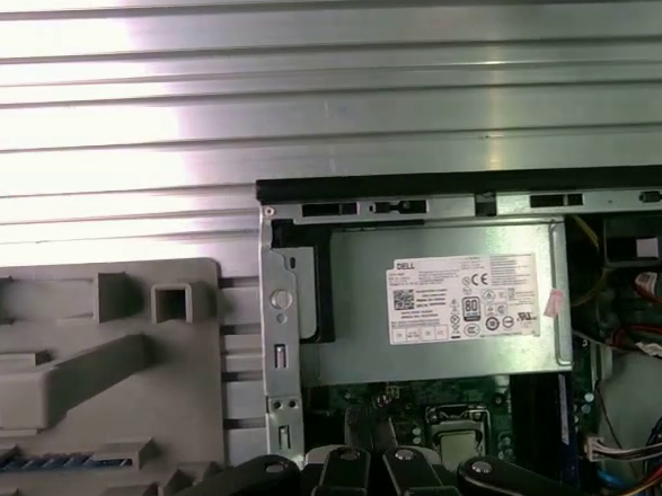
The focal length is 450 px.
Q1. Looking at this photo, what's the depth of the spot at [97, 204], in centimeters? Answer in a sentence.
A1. The spot at [97, 204] appears at a camera distance of 38.3 cm.

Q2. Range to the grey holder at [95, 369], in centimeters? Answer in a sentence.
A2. The grey holder at [95, 369] appears at a camera distance of 29.3 cm.

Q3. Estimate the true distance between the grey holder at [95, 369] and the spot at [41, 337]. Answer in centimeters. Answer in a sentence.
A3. The vector from the grey holder at [95, 369] to the spot at [41, 337] has a length of 11.4 cm.

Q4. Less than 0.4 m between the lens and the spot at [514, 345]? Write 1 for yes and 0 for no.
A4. 1

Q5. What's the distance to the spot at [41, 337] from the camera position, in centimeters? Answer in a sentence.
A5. Measured from the camera, the spot at [41, 337] is 36.9 cm away.

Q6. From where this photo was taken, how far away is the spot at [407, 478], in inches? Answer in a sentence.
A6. In camera coordinates, the spot at [407, 478] has a depth of 4.3 in.

